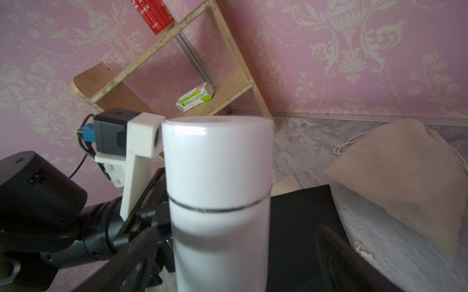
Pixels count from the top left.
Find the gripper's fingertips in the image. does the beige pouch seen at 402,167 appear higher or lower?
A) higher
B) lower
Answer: A
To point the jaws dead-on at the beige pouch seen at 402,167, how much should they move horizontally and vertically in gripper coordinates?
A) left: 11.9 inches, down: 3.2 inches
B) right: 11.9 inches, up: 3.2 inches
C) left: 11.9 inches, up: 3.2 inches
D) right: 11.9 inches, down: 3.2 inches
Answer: D
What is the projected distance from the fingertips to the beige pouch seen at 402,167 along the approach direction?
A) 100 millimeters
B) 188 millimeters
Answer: B
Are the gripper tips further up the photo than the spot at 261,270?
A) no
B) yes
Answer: B
